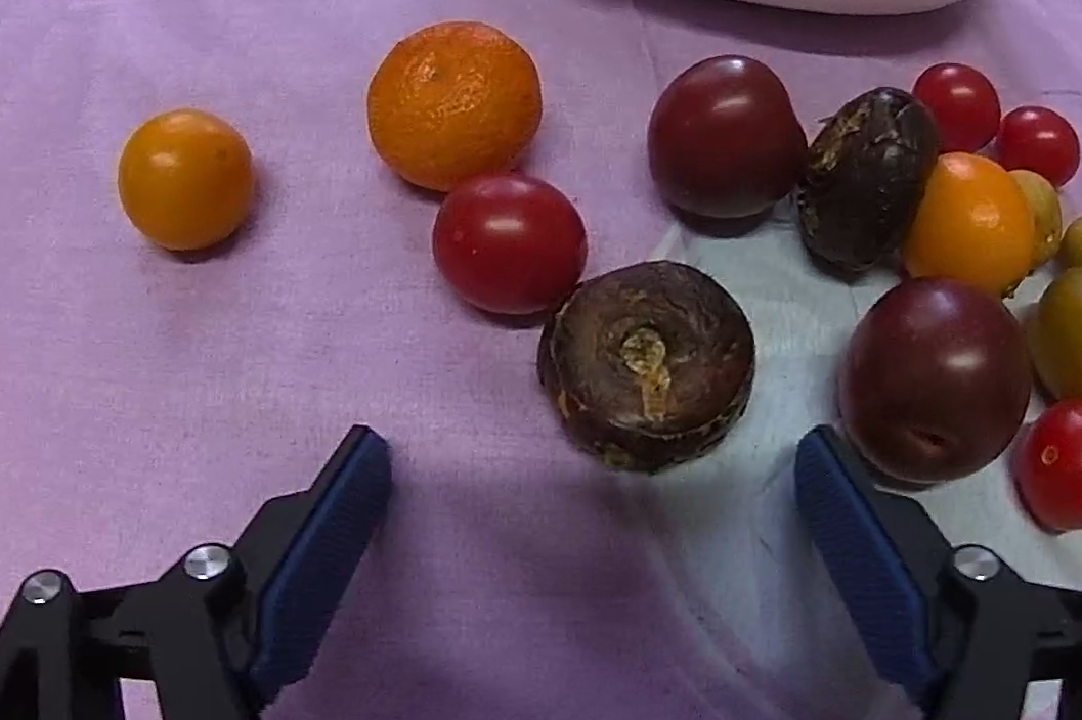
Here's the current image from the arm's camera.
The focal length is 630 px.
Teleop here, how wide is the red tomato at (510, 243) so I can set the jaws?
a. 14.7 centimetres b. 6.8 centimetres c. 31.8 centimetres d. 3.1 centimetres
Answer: d
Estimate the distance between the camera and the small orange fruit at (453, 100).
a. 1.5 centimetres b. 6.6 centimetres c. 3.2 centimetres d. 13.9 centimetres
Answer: d
